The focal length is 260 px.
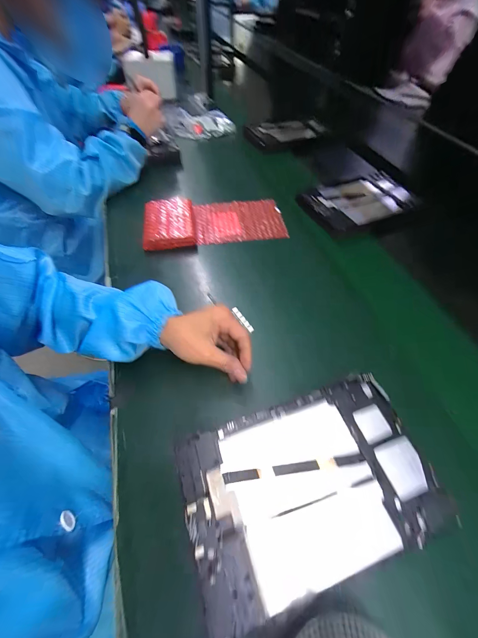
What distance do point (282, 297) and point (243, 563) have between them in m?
0.36

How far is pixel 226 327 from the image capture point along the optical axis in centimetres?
29.3

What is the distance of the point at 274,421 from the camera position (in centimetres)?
28.7

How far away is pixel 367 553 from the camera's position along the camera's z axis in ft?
0.74

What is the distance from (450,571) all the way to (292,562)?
0.28m

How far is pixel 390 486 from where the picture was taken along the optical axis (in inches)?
10.03

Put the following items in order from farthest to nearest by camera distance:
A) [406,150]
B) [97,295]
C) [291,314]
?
[406,150] → [291,314] → [97,295]

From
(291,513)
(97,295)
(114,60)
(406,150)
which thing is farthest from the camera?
(406,150)

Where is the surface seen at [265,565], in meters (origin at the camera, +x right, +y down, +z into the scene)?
(0.023, 0.212, 0.225)

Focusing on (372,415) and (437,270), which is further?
(437,270)

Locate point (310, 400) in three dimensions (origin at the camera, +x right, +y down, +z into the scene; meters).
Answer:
(0.084, 0.095, 0.302)

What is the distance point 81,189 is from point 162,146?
266 millimetres

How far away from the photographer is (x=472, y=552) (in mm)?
342

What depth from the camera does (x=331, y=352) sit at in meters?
0.46

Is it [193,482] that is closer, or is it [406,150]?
[193,482]

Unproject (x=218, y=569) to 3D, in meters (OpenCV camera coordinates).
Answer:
(-0.017, 0.212, 0.220)

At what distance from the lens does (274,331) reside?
1.586ft

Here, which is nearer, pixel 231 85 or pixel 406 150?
pixel 406 150

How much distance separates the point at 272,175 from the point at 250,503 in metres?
0.90

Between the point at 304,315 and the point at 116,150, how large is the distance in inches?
20.84

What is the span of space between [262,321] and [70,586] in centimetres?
40.4

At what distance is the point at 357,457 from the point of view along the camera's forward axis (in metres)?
0.27

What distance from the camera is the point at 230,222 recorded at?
0.52 meters
